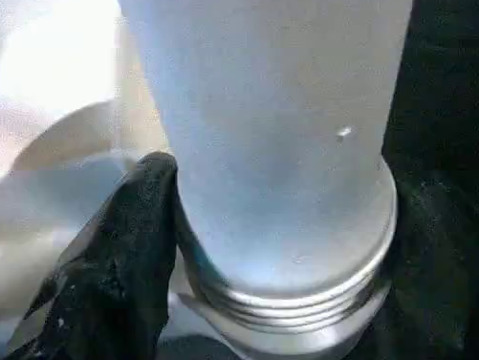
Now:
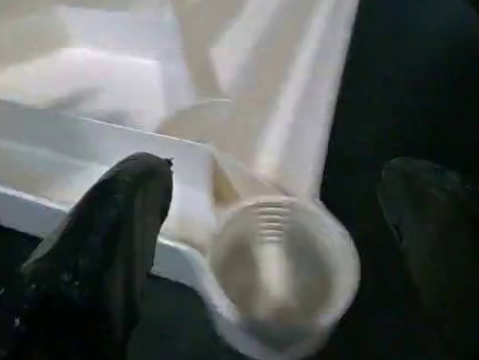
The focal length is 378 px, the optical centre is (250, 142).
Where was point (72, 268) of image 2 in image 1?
on the gripper
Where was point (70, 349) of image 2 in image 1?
on the gripper
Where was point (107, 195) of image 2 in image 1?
on the gripper
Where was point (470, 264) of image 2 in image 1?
on the gripper
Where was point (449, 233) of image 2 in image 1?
on the gripper
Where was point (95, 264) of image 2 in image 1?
on the gripper
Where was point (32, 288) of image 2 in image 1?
on the gripper
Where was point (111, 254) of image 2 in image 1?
on the gripper
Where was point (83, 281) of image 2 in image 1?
on the gripper
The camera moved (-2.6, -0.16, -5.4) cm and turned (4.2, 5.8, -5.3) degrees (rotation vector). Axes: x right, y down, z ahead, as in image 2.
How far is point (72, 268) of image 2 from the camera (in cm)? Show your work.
In image 1: it moves with the camera, so can't triangulate
Estimated depth ≈ 5.5 cm
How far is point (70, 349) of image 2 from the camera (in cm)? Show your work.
In image 1: it moves with the camera, so can't triangulate
Estimated depth ≈ 5.4 cm
